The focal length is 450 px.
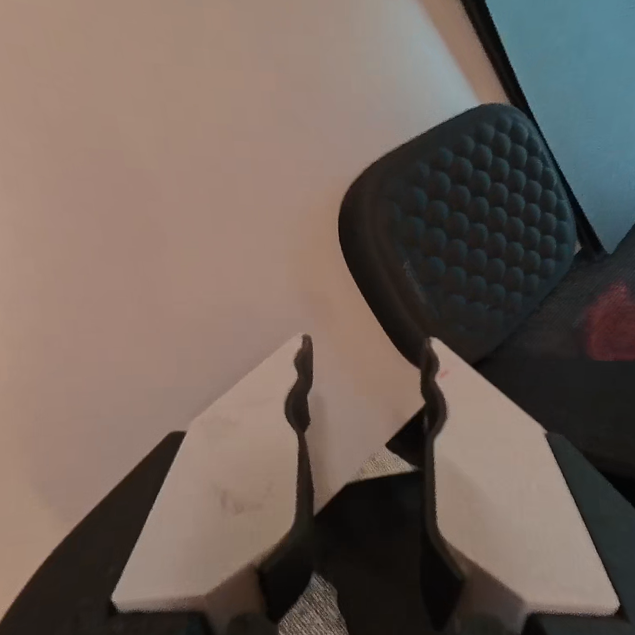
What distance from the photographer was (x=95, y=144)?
19.9 centimetres

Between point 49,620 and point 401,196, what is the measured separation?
22.7 centimetres

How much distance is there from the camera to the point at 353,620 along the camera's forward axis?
309 mm

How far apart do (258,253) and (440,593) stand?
0.178 metres

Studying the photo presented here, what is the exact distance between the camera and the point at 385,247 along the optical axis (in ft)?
0.764

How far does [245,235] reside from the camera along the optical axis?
0.219m

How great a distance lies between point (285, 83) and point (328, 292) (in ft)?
0.342

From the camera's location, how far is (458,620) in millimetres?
65

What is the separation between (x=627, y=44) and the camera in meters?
0.391

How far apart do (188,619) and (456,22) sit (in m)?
0.359

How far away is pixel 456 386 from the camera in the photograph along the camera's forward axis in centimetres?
10.3

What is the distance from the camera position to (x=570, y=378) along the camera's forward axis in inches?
9.19

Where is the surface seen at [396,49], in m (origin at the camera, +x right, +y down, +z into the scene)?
(0.050, -0.153, 0.284)

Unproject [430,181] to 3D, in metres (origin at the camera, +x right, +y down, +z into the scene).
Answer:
(0.065, -0.073, 0.256)

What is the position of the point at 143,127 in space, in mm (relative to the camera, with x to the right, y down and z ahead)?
(-69, -75, 208)

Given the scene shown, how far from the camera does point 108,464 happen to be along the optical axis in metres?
0.176
